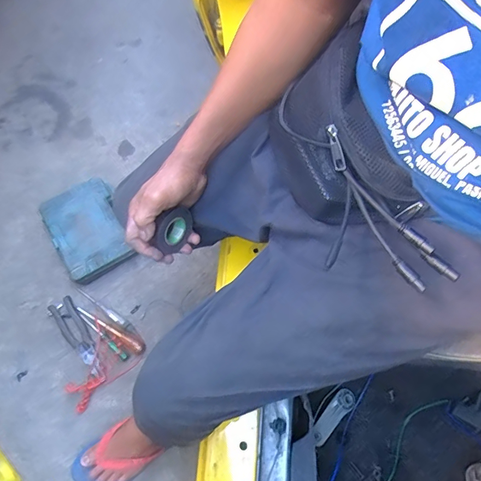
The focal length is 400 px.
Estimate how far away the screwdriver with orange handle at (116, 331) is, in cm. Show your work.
Edges: (76, 308), (144, 350)
Real size parallel to the image plane ≈ 18.6 cm
Apparent size = √((144 − 76)² + (350 − 308)²) = 80 px
Distance = focal length × real size / apparent size = 400 × 18.6 / 80 = 93.0 cm
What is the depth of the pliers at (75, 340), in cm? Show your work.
Edges: (48, 306), (93, 367)
Real size parallel to the image plane ≈ 17.7 cm
Apparent size = √((93 − 48)² + (367 − 306)²) = 76 px
Distance = focal length × real size / apparent size = 400 × 17.7 / 76 = 93.2 cm
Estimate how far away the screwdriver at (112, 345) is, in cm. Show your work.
Edges: (77, 307), (127, 358)
Real size parallel to the image plane ≈ 16.6 cm
Apparent size = √((127 − 77)² + (358 − 307)²) = 71 px
Distance = focal length × real size / apparent size = 400 × 16.6 / 71 = 93.5 cm
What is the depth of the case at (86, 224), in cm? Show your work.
Edges: (68, 189), (109, 270)
Real size parallel to the image plane ≈ 23.0 cm
Apparent size = √((109 − 68)² + (270 − 189)²) = 91 px
Distance = focal length × real size / apparent size = 400 × 23.0 / 91 = 101.1 cm
